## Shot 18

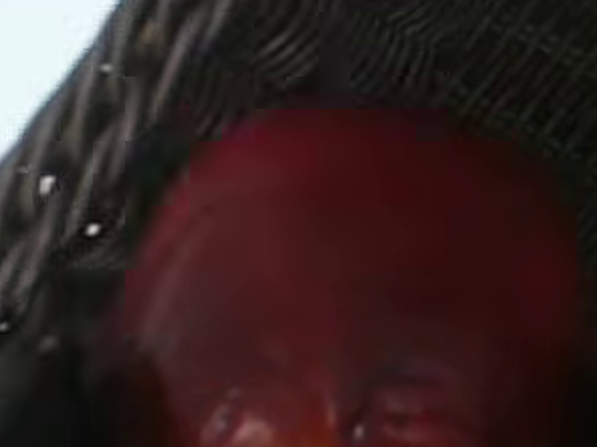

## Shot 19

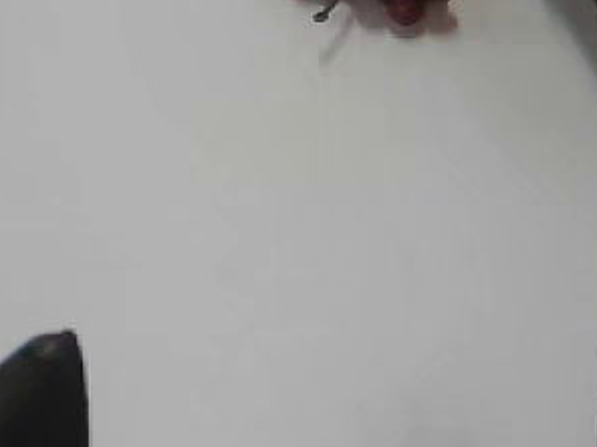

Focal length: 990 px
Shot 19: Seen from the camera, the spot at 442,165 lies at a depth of 432 mm.
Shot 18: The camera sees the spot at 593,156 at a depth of 189 mm.
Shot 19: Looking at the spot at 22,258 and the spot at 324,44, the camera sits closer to the spot at 22,258.
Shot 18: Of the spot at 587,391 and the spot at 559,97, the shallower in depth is the spot at 587,391.
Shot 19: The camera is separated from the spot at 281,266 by 399 mm.
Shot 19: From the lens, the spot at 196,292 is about 390 mm away.
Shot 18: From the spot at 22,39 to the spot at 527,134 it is 119 mm.
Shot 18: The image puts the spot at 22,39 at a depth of 230 mm.
